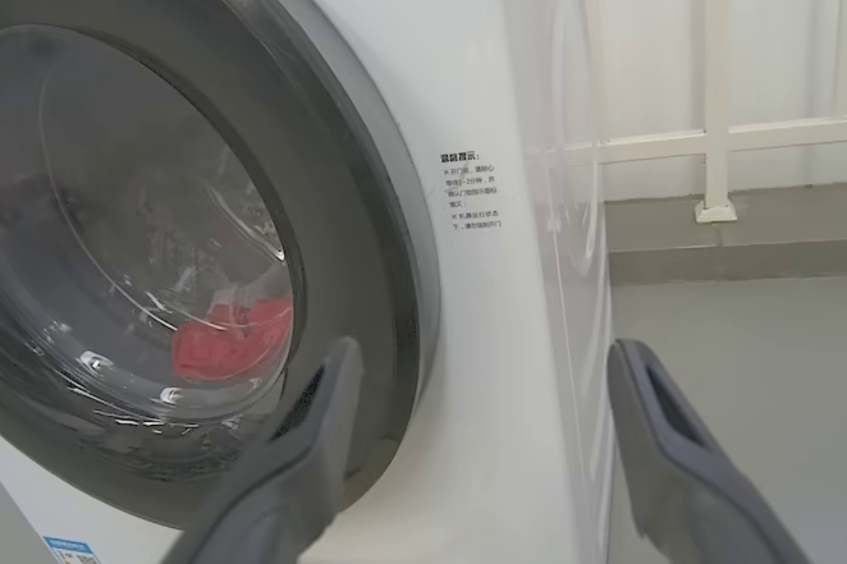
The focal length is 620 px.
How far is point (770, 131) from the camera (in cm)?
100.9
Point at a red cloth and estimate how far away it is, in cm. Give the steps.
Location: (221, 347)
Endpoints: (229, 303), (237, 377)
Apparent size = √((237 - 229)² + (377 - 303)²) = 74 px
Physical size ≈ 6.3 cm
Depth = focal length · physical size / apparent size = 620 · 6.3 / 74 = 52.8 cm
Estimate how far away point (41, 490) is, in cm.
59.0
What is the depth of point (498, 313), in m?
0.369
